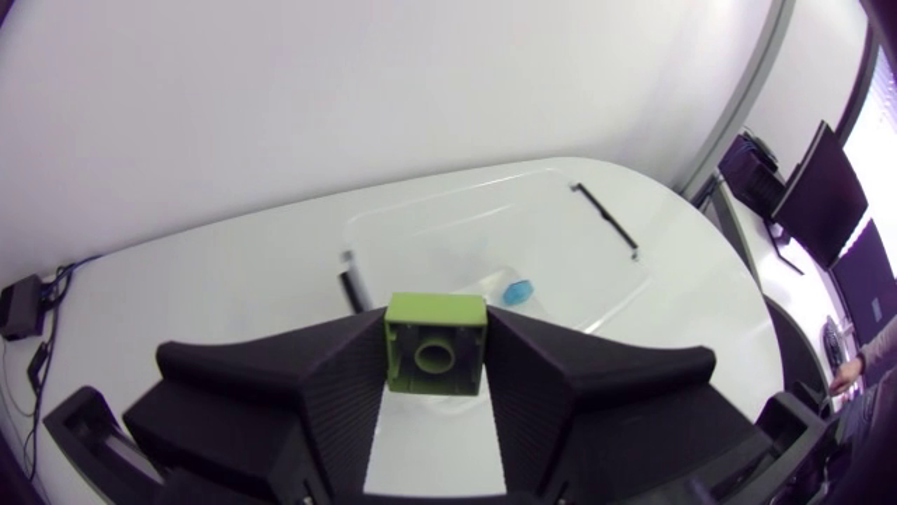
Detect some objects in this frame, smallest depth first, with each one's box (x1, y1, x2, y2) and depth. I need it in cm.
- blue object: [502, 281, 534, 306], 41.9 cm
- clear plastic container: [345, 170, 650, 332], 51.2 cm

